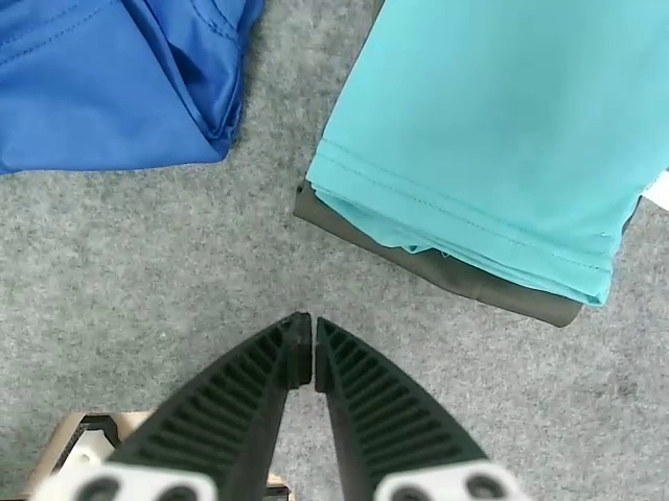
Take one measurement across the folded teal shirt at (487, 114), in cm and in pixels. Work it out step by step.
True size ≈ 13.4 cm
Endpoints: (358, 57), (649, 186)
Size in the image = √((649 − 358)² + (186 − 57)²) = 318 px
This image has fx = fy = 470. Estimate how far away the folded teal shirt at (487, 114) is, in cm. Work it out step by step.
Distance from the camera = focal length × true size ÷ size in the image = 470 × 13.4 ÷ 318 = 19.8 cm
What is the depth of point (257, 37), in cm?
22.8
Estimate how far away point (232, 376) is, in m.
0.11
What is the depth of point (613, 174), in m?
0.20
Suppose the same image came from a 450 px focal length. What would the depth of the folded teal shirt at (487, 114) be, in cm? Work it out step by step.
Distance from the camera = focal length × true size ÷ size in the image = 450 × 13.4 ÷ 318 = 19.0 cm
